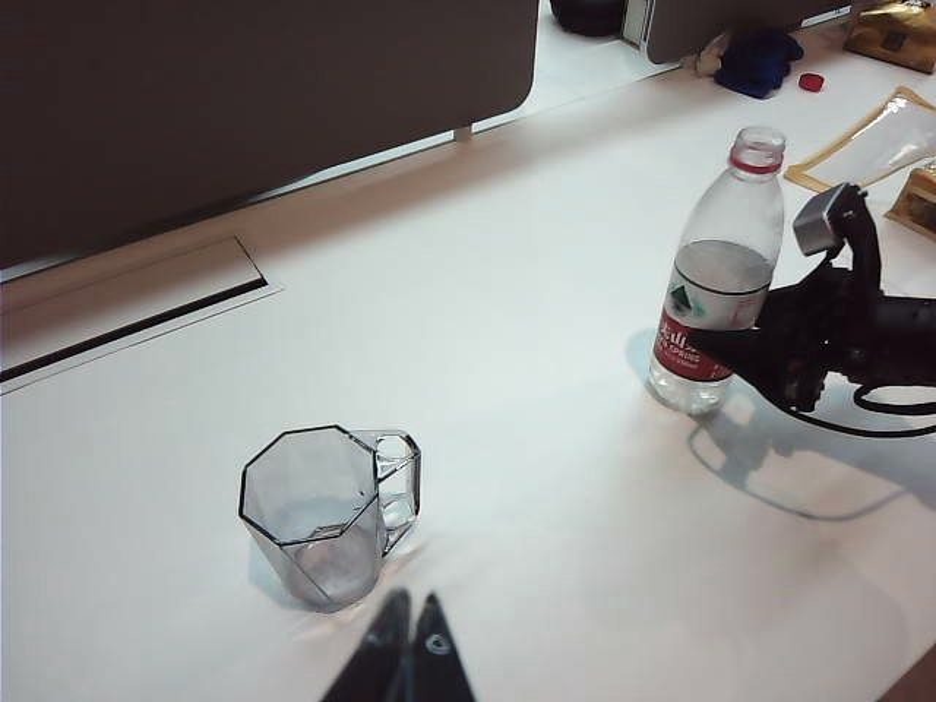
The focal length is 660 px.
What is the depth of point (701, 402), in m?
0.54
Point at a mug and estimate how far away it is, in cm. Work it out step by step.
Position in the image: (329, 493)
Edges: (325, 610), (331, 426)
Size in the image = sqrt((331 - 325)^2 + (610 - 426)^2) = 184 px
Actual size ≈ 12.3 cm
Distance = focal length * actual size / size in the image = 660 * 12.3 / 184 = 44.1 cm
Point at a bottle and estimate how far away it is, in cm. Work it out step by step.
Position in the image: (733, 234)
Edges: (675, 255), (769, 282)
Size in the image = sqrt((769 - 675)^2 + (282 - 255)^2) = 98 px
Actual size ≈ 6.4 cm
Distance = focal length * actual size / size in the image = 660 * 6.4 / 98 = 43.1 cm
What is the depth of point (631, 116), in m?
0.92
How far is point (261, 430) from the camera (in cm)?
54.3
